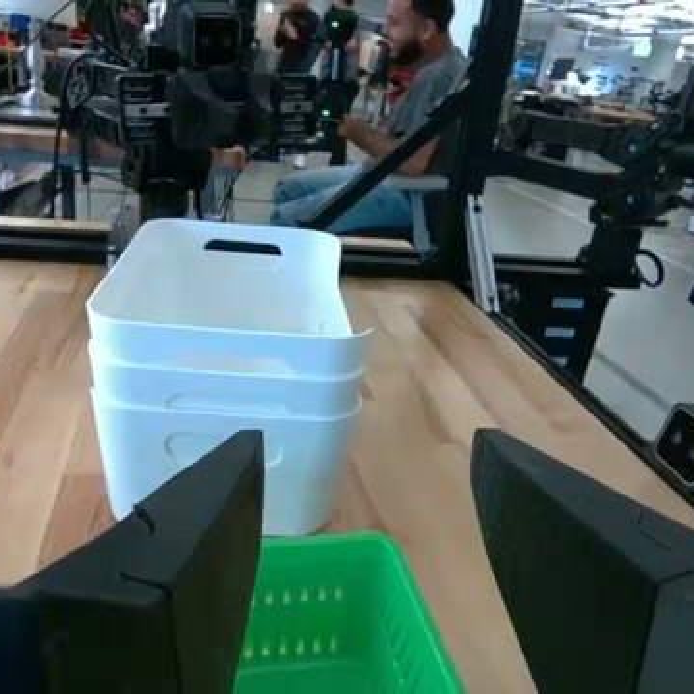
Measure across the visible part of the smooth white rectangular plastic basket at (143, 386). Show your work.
Actual size ~ 12.5 cm
Edges: (94, 372), (358, 400)
Apparent size = sqrt((358 - 94)**2 + (400 - 372)**2) = 265 px
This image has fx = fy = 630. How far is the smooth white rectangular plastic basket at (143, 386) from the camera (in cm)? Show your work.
Depth = focal length * actual size / apparent size = 630 * 12.5 / 265 = 29.7 cm
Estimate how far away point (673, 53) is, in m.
3.907
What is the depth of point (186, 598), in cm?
6.1
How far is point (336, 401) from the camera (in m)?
0.301
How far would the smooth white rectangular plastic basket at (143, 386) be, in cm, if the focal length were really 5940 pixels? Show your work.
Depth = focal length * actual size / apparent size = 5940 * 12.5 / 265 = 280.2 cm
